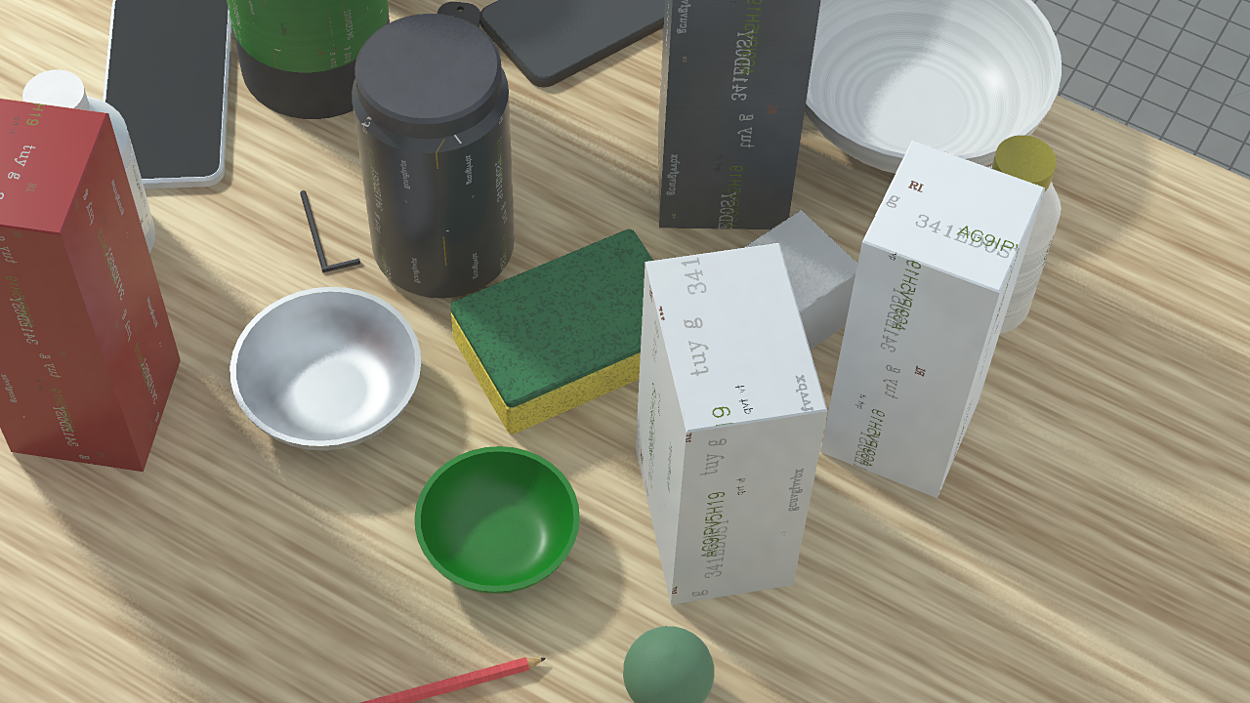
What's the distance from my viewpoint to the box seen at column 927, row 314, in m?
0.917 meters
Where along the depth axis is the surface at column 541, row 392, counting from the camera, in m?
1.028 meters
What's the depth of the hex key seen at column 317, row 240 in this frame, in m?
1.111 meters
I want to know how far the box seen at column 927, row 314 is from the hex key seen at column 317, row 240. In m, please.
0.362 meters
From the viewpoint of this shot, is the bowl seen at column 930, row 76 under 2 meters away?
yes
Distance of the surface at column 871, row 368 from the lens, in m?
0.969 meters
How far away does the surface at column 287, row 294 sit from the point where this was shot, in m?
1.095 meters
